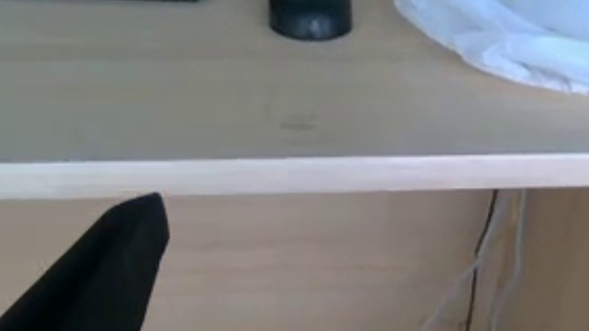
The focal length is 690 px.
Q: Which one is more distant from the lens: point [256, 55] or point [407, 241]? Tell me briefly.
A: Point [407, 241] is the farther one.
Q: Ranking point [279, 298] and point [202, 51] by distance from the camera, which comes out farther? Tell me briefly.
A: Point [279, 298] is farther.
Q: Quick one: point [413, 281] nearer the lens than point [426, 135]?
A: No
